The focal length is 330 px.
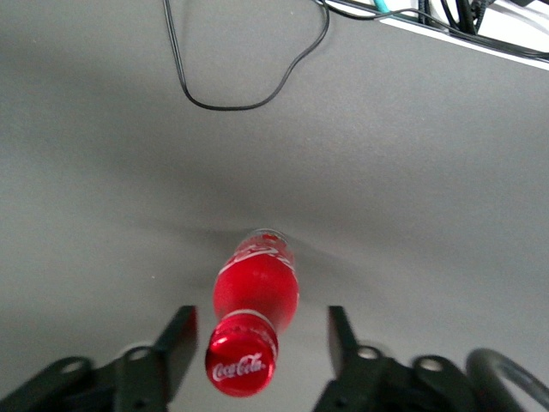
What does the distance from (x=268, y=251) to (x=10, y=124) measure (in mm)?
272

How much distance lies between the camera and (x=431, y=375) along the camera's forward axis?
0.299ft

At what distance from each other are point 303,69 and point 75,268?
0.28 metres

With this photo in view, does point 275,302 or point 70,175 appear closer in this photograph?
point 275,302

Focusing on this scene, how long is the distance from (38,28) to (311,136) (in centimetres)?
26.0

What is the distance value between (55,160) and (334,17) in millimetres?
282

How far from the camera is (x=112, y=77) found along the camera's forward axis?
11.53 inches

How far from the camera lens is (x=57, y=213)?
0.30 m

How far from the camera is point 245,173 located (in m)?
0.30

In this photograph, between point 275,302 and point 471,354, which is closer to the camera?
point 275,302

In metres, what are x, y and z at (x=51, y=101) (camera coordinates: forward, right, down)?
(0.294, -0.204, -0.094)

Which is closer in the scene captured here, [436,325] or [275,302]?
[275,302]

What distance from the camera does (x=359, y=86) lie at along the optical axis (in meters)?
0.29

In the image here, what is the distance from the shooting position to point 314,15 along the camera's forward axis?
0.29 m

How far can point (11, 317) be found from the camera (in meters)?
0.31

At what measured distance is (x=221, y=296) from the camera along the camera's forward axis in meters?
0.17

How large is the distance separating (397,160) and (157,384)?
0.887ft

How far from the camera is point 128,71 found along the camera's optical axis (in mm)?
293

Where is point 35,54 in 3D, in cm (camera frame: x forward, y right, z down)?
(29.1, -21.6, -13.5)

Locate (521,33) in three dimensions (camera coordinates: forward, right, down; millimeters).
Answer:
(296, 220, -156)

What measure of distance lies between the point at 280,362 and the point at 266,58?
11.00 inches
